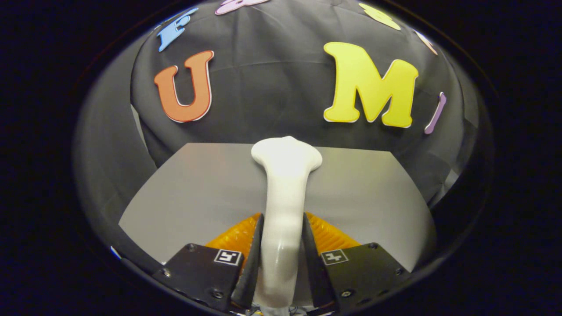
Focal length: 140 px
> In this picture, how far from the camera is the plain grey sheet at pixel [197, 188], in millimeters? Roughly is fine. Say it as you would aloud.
One hundred seventy-two millimetres.
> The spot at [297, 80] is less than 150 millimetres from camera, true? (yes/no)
No.
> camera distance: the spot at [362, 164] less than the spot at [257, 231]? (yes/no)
No.
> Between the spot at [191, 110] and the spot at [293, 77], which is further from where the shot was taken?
The spot at [191, 110].
